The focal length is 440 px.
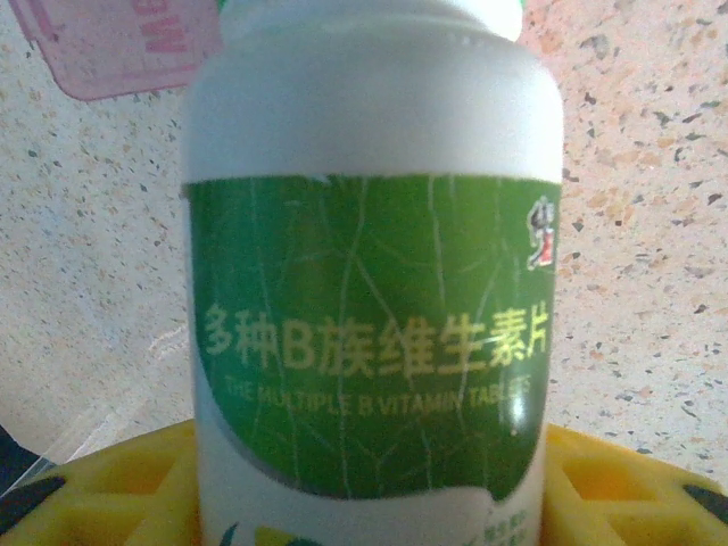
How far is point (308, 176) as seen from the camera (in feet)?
0.149

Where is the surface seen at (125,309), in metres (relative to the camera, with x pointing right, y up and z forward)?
(-0.118, -0.019, 0.218)

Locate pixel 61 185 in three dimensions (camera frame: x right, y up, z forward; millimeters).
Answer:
(-121, 35, 175)

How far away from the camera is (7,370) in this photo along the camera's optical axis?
35.3 centimetres

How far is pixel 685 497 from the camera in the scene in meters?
0.059

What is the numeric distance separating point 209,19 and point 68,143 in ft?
0.282

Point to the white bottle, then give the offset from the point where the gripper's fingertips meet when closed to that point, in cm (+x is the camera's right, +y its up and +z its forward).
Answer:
[371, 284], offset (0.0, 3.3, -4.7)

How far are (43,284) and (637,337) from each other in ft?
0.894

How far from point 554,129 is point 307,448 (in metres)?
0.048

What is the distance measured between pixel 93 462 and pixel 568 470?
2.88 inches

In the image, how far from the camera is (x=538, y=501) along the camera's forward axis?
60mm

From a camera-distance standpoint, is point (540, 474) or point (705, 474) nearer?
point (540, 474)

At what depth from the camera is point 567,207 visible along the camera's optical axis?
0.106 meters

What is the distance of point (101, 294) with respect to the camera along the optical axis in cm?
21.8

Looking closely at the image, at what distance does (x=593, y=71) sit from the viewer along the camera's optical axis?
8.8 cm

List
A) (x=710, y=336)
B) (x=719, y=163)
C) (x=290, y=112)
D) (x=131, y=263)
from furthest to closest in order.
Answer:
(x=131, y=263), (x=710, y=336), (x=719, y=163), (x=290, y=112)

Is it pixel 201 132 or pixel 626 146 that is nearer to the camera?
pixel 201 132

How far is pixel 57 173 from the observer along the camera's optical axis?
0.562 feet
